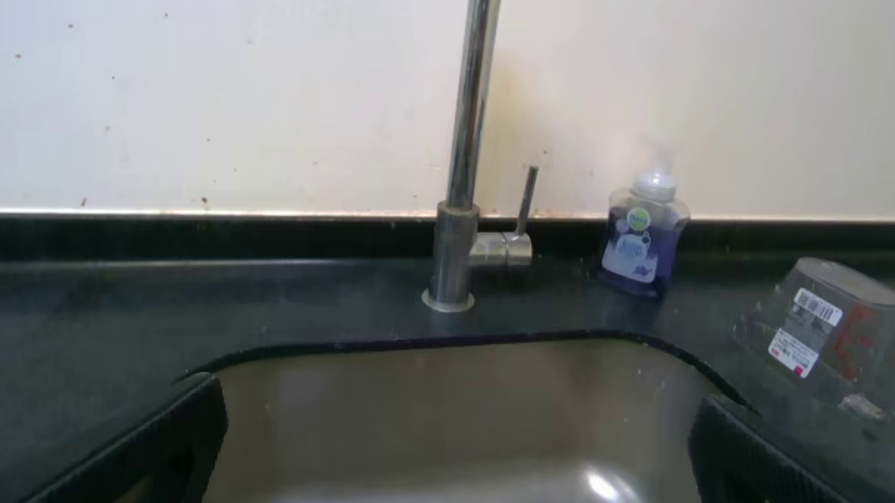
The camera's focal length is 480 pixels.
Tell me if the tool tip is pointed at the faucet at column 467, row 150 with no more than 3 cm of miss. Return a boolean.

false

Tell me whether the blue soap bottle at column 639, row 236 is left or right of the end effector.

I'd say right.

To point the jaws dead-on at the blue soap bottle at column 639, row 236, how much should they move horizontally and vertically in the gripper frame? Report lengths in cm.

The gripper should go 18.0 cm to the right and 15.4 cm down.

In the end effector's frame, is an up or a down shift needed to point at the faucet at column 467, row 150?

To aim directly at the faucet at column 467, row 150, the end effector must shift, in its own frame, down.

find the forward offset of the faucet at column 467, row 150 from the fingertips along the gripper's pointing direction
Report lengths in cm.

Approx. 30.4 cm.

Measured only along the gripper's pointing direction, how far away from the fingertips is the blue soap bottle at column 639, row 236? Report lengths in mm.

About 369 mm along the axis.

